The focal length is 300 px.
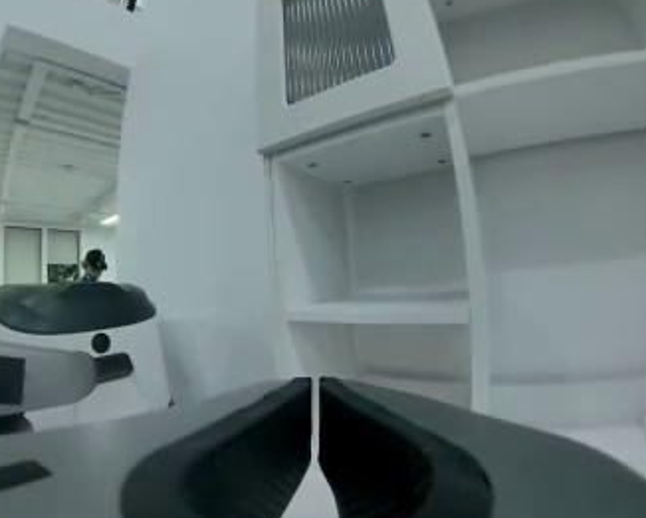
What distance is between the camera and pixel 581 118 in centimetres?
33.4

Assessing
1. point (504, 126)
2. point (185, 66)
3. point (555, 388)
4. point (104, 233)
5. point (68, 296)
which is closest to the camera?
point (504, 126)

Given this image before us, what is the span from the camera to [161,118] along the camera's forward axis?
3.718 ft

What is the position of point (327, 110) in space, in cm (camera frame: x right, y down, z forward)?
(0.7, -20.4, 37.9)

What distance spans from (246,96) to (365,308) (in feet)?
2.51

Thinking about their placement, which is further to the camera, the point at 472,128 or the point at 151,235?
the point at 151,235

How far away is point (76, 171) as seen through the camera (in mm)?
3022

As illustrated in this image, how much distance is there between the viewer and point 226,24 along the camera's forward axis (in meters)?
0.90

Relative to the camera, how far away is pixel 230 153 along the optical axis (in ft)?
2.85

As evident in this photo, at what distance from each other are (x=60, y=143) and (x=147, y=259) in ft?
8.11

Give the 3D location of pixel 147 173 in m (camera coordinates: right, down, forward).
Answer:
(-0.785, -0.369, 1.186)

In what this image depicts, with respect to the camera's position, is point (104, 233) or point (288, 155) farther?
point (104, 233)

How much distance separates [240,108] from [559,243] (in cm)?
90.3

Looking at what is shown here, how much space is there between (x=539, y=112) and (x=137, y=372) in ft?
3.53

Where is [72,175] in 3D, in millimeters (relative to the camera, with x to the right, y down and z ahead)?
(-3255, -1013, 3100)

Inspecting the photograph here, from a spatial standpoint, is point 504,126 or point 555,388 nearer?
point 504,126

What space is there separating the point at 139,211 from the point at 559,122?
148.1 cm

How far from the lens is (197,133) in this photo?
96.9cm

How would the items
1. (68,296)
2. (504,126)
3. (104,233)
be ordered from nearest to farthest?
(504,126) → (68,296) → (104,233)

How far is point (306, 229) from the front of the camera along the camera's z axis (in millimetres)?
505

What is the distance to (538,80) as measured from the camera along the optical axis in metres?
0.26

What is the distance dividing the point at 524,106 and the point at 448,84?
0.393ft

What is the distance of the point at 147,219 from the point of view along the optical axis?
117.7cm
